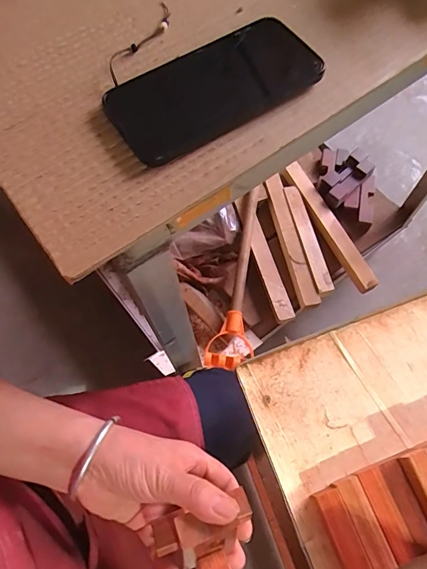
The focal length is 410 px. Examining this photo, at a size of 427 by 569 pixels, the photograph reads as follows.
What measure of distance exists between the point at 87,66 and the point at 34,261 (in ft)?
2.996

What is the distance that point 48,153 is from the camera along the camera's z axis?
11.97 inches

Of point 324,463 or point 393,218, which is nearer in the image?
point 324,463

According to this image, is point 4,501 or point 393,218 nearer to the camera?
point 4,501

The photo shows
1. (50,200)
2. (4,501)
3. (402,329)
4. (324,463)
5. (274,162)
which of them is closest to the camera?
(50,200)

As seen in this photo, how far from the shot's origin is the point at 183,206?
0.939 ft

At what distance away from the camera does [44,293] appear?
1.122m

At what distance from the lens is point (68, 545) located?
1.250 ft

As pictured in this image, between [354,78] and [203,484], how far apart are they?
0.342 m

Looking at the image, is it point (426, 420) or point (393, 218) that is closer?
point (426, 420)

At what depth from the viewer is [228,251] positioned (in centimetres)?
96.1

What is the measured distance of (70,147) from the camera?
1.005 feet

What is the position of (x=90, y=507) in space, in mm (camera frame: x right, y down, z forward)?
(-101, 183, 341)

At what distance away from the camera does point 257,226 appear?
965 millimetres

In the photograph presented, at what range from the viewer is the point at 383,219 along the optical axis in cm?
100.2

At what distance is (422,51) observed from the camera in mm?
341

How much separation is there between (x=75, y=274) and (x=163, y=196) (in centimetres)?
8.1

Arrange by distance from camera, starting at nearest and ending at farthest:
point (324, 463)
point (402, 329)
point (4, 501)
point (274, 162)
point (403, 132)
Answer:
point (274, 162) < point (4, 501) < point (324, 463) < point (402, 329) < point (403, 132)

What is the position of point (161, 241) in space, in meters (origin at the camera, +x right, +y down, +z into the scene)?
(-0.039, -0.033, 0.316)

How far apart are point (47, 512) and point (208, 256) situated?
65.3 centimetres

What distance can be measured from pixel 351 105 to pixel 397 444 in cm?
33.2

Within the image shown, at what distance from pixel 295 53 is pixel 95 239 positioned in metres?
0.216

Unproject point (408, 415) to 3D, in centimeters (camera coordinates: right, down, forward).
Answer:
(20.8, 13.9, 43.5)
